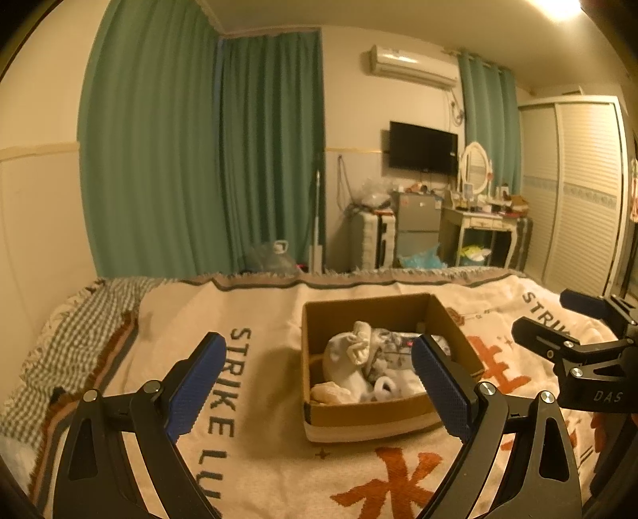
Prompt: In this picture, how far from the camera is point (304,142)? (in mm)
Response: approximately 1974 millimeters

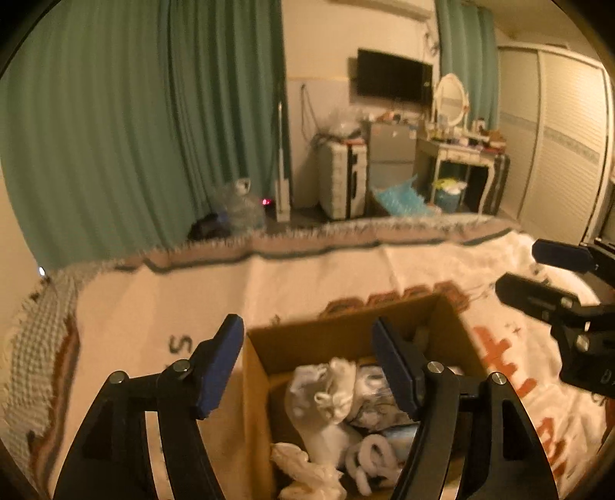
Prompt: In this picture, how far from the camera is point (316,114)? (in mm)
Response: approximately 1656 millimeters

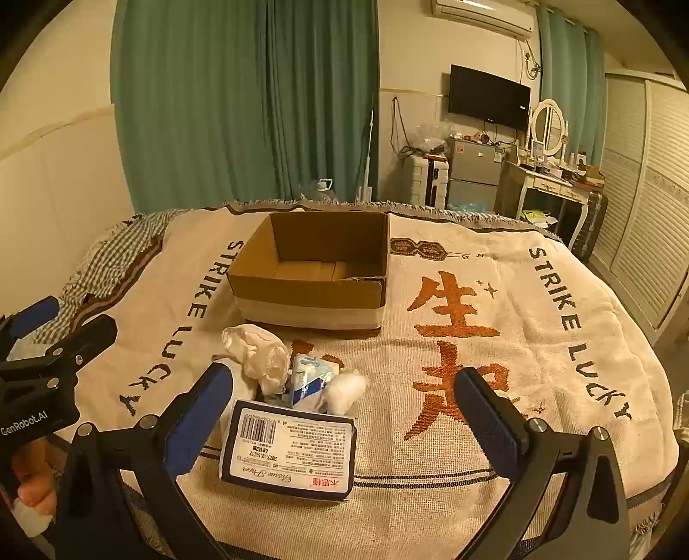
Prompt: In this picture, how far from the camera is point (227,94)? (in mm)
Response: approximately 1235 millimeters

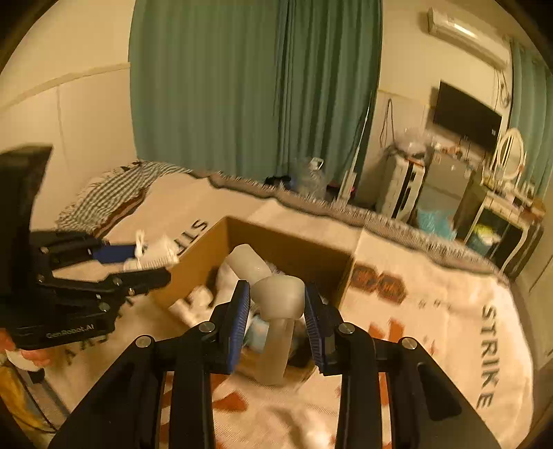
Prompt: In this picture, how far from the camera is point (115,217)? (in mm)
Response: approximately 517 millimeters

